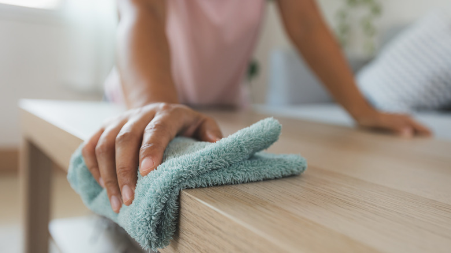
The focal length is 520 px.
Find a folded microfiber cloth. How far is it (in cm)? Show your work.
Pixel: (187, 175)
Edge pixels: (91, 209), (298, 156)
Size in the image = √((298 − 91)² + (209 − 156)²) = 214 px
True size ≈ 18.0 cm
Distance from the camera = focal length × true size / size in the image = 520 × 18.0 / 214 = 43.7 cm
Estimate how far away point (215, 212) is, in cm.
37.9
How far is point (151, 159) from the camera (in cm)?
45.1
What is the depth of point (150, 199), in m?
0.409
